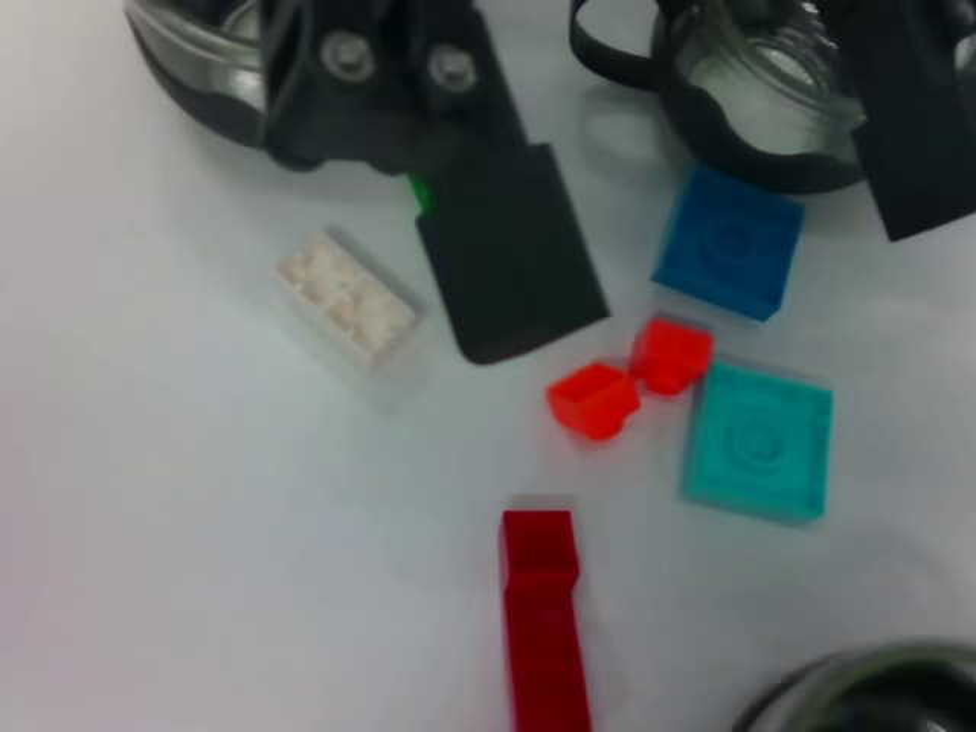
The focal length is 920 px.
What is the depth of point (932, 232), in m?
0.256
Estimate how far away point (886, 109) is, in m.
0.163
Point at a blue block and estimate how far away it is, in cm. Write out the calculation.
Location: (734, 235)
Edges: (671, 221), (788, 265)
Size in pixels = √((788 − 671)² + (265 − 221)²) = 125 px
Actual size ≈ 3.2 cm
Depth = focal length × actual size / size in pixels = 920 × 3.2 / 125 = 23.6 cm
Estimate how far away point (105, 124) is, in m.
0.232
